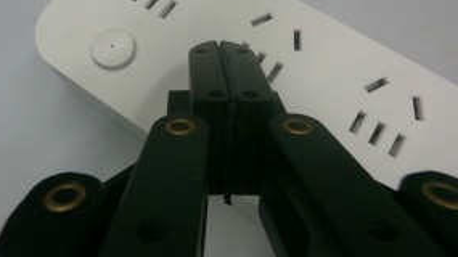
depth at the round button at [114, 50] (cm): 11.4
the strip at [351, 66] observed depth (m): 0.112
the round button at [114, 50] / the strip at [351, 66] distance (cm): 7.6
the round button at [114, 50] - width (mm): 15
